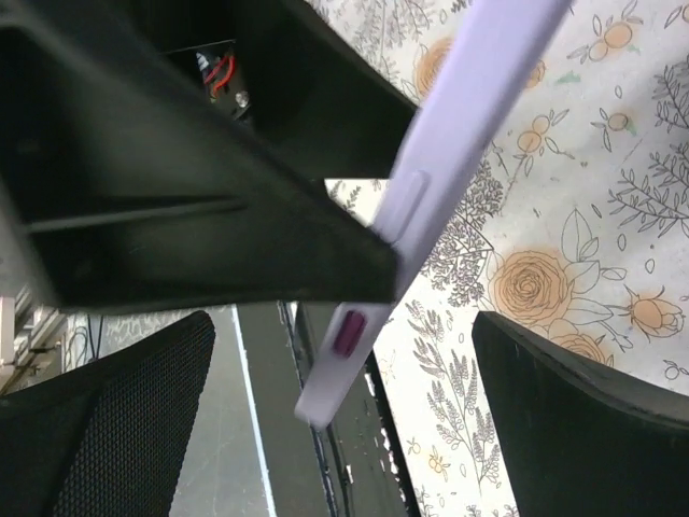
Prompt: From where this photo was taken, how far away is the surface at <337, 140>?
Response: 17 cm

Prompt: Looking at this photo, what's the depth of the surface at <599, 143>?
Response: 22 cm

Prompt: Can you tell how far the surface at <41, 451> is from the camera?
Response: 7 cm

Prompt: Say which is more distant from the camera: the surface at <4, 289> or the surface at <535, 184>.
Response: the surface at <4, 289>

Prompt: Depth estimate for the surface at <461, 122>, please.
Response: 8 cm

